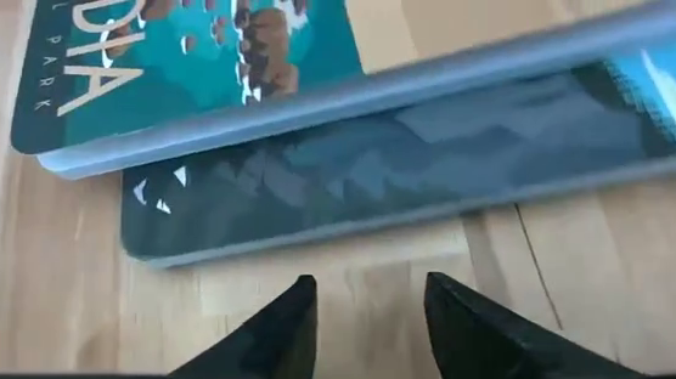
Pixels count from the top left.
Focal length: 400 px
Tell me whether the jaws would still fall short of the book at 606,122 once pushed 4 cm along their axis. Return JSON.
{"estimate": false}

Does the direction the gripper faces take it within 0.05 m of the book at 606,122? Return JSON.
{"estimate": false}

